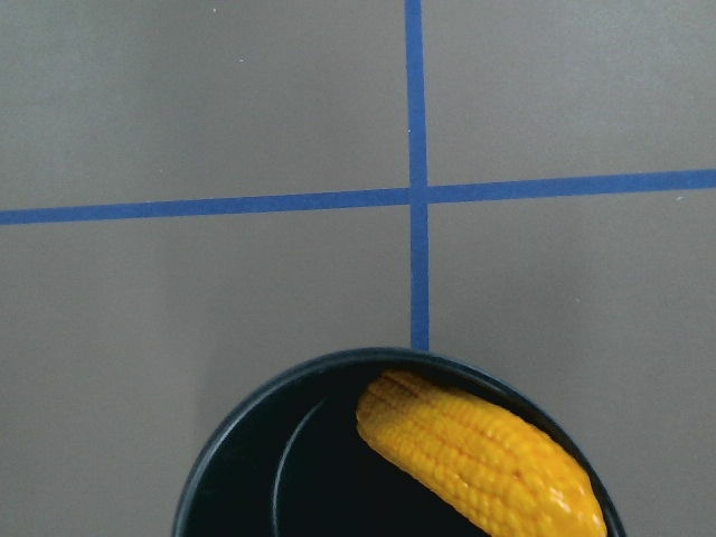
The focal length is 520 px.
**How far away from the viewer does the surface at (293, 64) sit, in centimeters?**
32.5 centimeters

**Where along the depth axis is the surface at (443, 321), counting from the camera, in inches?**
11.2 inches

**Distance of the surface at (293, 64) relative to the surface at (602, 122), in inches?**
7.3 inches

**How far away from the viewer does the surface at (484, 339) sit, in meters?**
0.277 meters

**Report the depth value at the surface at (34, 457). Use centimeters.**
32.3 centimeters

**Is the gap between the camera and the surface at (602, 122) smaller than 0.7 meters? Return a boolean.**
True

